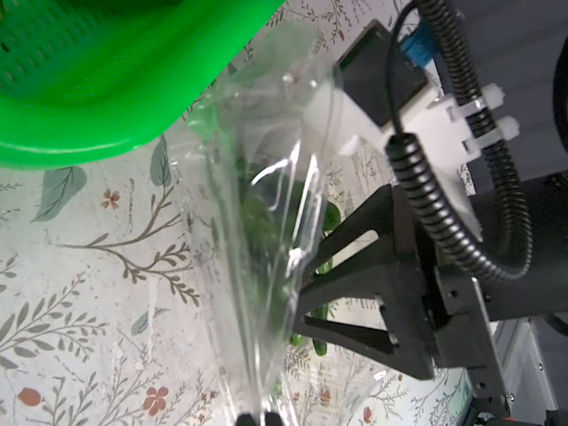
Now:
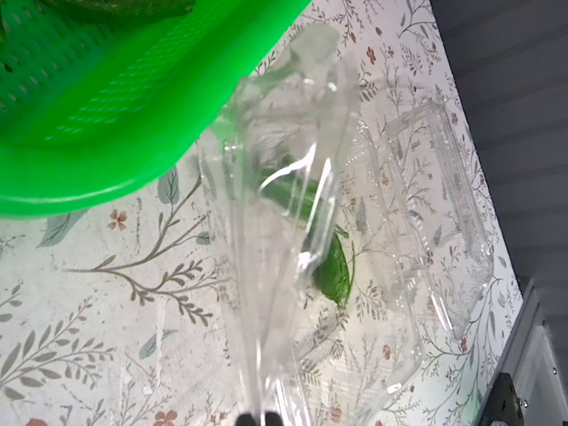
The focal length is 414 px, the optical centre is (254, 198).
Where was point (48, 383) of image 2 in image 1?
[41, 354]
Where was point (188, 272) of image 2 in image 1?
[180, 253]
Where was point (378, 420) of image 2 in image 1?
[367, 406]
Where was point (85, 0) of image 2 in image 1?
out of view
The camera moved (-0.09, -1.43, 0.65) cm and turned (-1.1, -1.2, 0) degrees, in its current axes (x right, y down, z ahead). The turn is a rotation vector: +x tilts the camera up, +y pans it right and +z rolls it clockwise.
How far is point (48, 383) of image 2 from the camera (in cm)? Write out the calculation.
Match in image 1: (41, 354)
Lens distortion: small, but non-square pixels can throw off triangulation
Estimated depth ≈ 18.2 cm
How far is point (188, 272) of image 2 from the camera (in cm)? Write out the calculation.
Match in image 1: (180, 253)
Lens distortion: small
Without the rotation = (180, 253) rotated by (1.1, 1.2, 0) degrees = (189, 245)
Shift in y = 245 - 272 = -27 px
Pixels from centre = 245 - 198 = 47 px
Depth = (focal length · move down - pixels from centre · move ahead) / shift = (414 · (-1.43) - 47 · 0.65) / (-27) = (-592.02 - 30.55) / (-27) = -622.57 / (-27) = 23.1 cm
